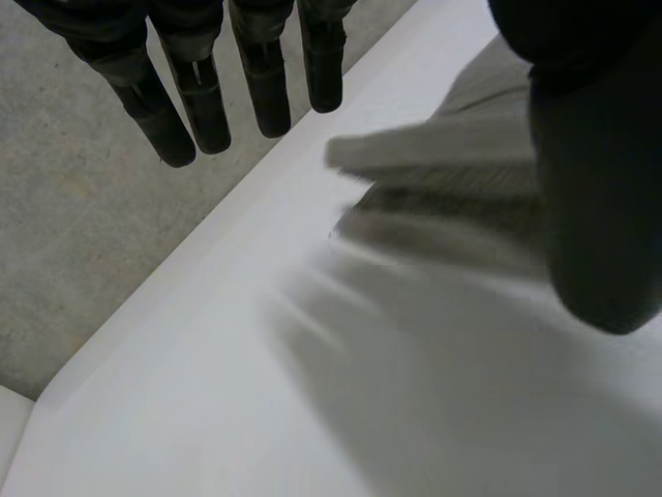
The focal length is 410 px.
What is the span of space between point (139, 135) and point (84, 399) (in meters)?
0.342

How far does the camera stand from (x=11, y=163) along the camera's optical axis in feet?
1.632

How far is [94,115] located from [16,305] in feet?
0.888

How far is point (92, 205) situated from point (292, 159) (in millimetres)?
280

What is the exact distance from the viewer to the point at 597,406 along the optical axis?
11.7 cm

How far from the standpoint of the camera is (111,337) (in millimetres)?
505

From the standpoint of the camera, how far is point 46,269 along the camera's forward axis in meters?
0.535

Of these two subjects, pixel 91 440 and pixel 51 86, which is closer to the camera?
pixel 91 440

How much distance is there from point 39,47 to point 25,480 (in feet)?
1.568

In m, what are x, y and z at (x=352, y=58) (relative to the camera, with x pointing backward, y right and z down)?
(-0.668, 0.033, -0.319)

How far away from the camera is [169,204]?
588mm

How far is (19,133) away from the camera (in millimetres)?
495

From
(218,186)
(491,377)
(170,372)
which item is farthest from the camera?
(218,186)

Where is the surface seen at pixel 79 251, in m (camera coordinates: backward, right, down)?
(-0.548, -0.344, -0.001)

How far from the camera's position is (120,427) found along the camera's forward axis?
0.310 metres

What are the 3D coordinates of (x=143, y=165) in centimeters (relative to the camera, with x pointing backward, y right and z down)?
(-56.3, -26.3, -12.1)

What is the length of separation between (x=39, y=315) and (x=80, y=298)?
0.052 metres

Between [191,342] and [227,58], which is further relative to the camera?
[227,58]

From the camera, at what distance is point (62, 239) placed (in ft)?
1.762

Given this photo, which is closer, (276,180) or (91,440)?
(91,440)

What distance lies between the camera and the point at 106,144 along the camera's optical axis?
1.766 feet

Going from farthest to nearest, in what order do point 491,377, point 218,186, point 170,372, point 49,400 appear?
point 218,186 → point 49,400 → point 170,372 → point 491,377

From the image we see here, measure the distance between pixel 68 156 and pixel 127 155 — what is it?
0.069 metres
